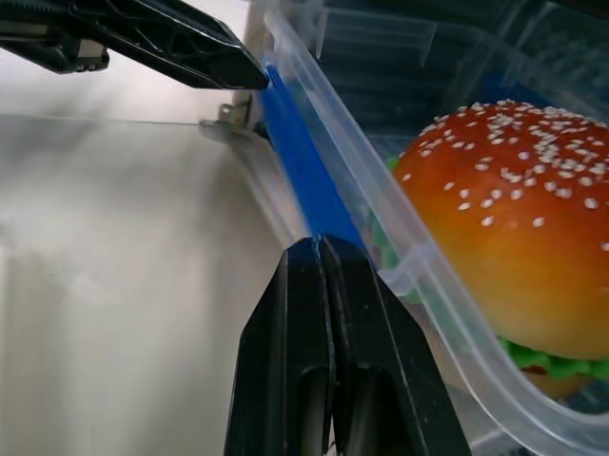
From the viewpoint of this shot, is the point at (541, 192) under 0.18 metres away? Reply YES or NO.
YES
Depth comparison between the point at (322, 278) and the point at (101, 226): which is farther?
The point at (101, 226)
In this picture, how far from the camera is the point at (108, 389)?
0.139 metres
